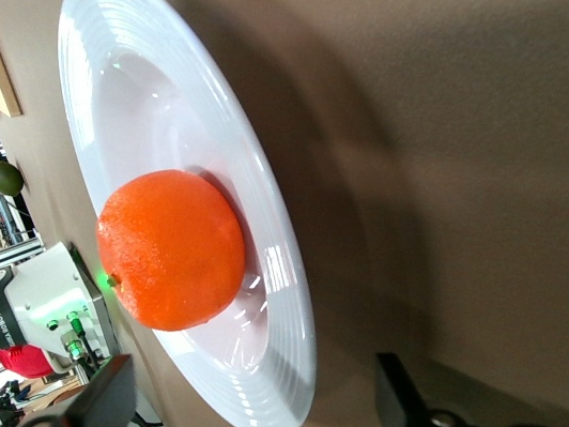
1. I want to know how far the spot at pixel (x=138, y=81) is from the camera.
~7.7 in.
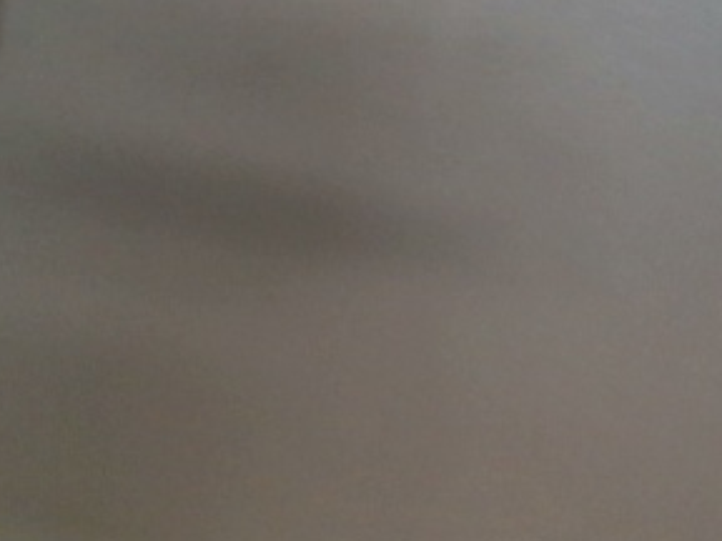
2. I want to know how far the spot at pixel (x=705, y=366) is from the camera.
~19.2 in.
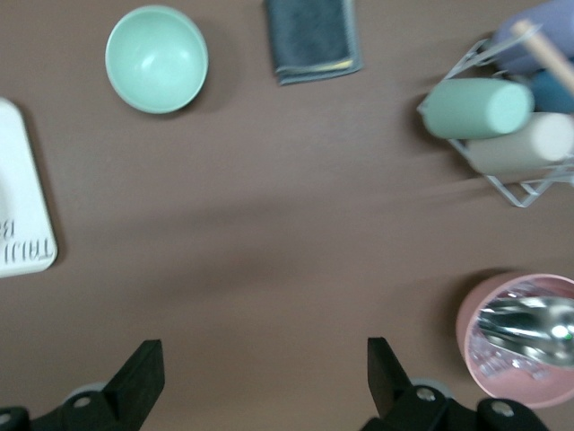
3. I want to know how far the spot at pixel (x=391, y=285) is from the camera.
~22.0 in.
